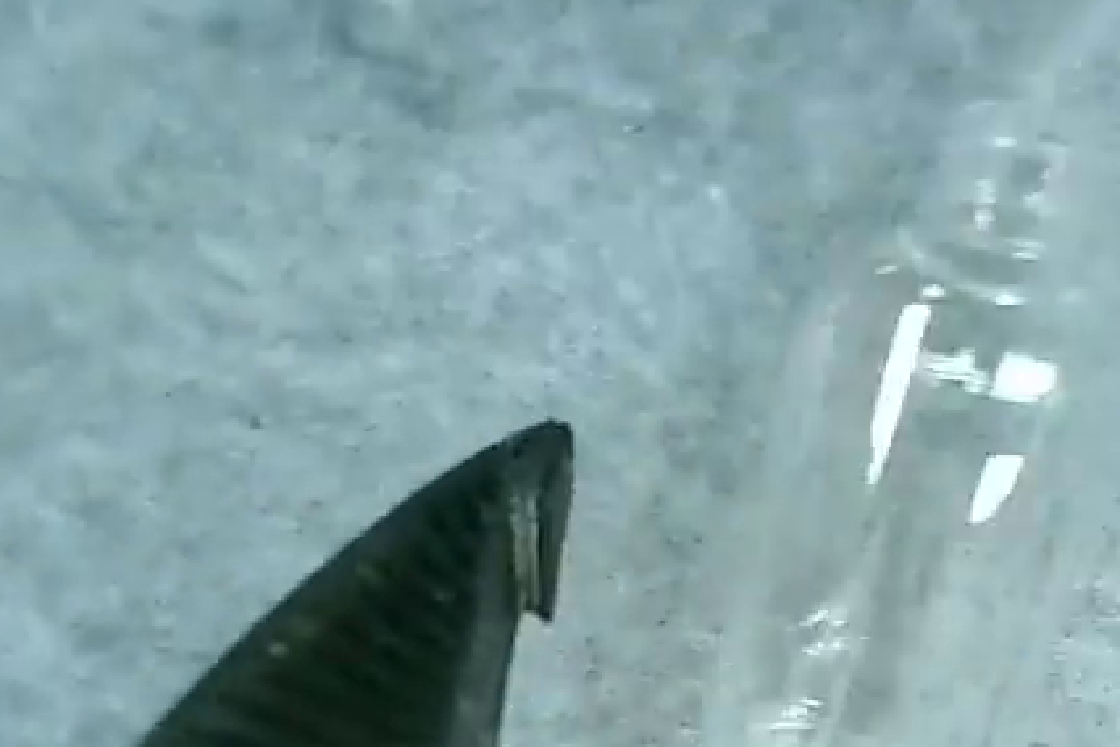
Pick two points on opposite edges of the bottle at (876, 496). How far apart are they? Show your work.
Physical size ≈ 5.0 cm
Endpoints: (763, 458), (1076, 564)
Size in pixels = sqrt((1076 - 763)^2 + (564 - 458)^2) = 330 px
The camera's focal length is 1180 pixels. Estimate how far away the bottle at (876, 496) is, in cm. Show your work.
Distance = focal length * physical size / size in pixels = 1180 * 5.0 / 330 = 17.9 cm
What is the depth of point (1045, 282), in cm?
15.8
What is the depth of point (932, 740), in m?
0.192
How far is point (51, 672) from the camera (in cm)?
19.1
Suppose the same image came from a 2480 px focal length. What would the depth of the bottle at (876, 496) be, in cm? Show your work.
Distance = focal length * physical size / size in pixels = 2480 * 5.0 / 330 = 37.6 cm
